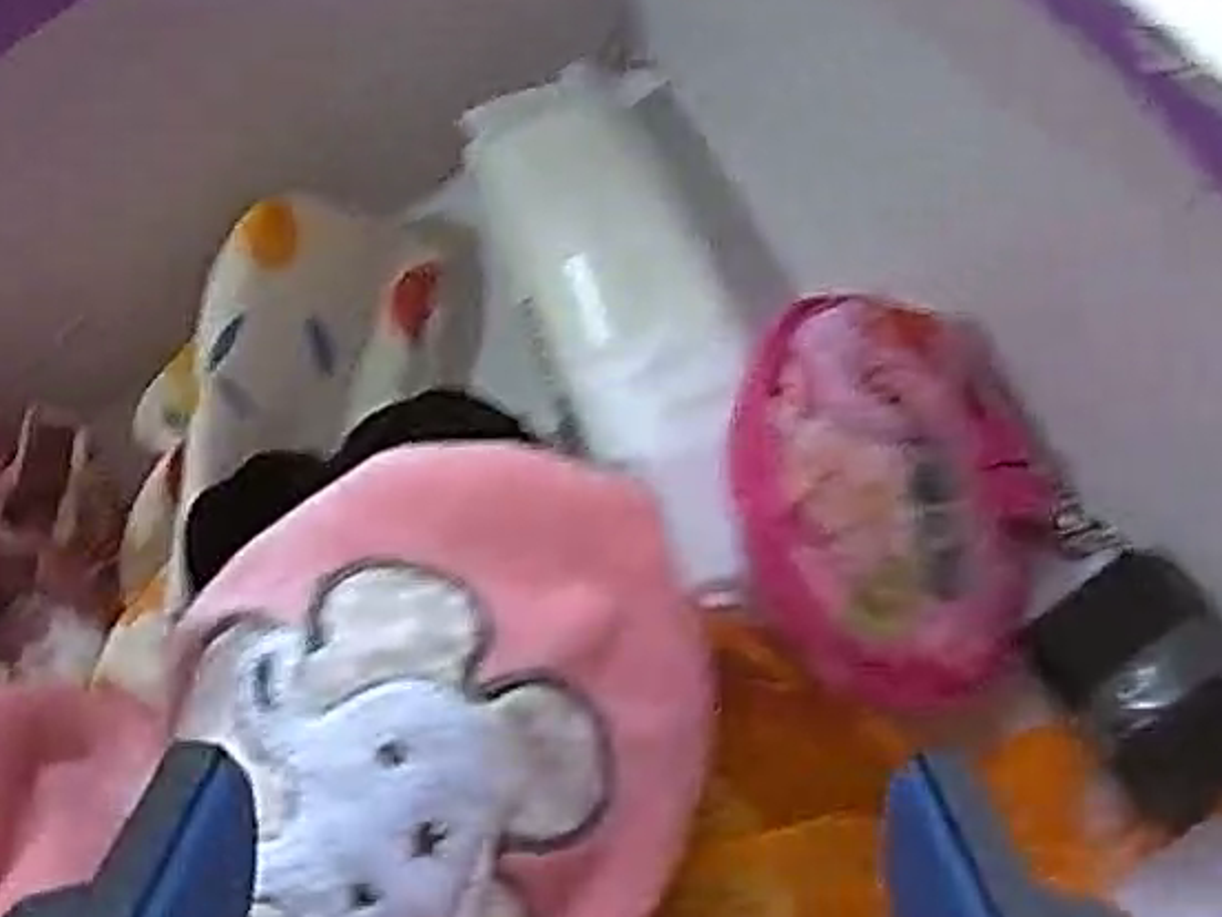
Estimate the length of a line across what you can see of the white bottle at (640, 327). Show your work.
Actual size ≈ 4.1 cm
Opposite edges: (549, 368), (735, 286)
Apparent size = sqrt((735 - 549)^2 + (368 - 286)^2) = 203 px
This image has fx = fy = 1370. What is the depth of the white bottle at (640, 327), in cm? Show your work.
Distance from the camera = focal length * actual size / apparent size = 1370 * 4.1 / 203 = 27.7 cm
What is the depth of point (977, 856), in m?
0.099
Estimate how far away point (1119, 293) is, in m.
0.208
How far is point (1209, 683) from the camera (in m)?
0.224
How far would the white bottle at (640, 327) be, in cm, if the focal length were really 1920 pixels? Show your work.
Distance from the camera = focal length * actual size / apparent size = 1920 * 4.1 / 203 = 38.8 cm
